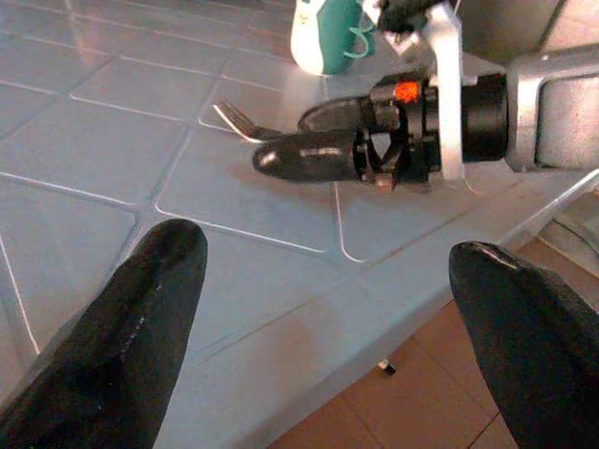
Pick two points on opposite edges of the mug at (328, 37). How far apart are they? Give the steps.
Actual span ~ 8.6 cm
Endpoints: (291, 37), (371, 37)
Span in pixels = 371 - 291 = 80 px
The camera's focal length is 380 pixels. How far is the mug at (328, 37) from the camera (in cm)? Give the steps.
Distance = focal length * actual span / span in pixels = 380 * 8.6 / 80 = 40.9 cm
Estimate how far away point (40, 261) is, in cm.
16.3
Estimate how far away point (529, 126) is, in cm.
17.5
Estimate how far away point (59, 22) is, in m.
0.419
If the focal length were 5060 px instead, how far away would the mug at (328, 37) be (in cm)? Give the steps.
Distance = focal length * actual span / span in pixels = 5060 * 8.6 / 80 = 544.0 cm
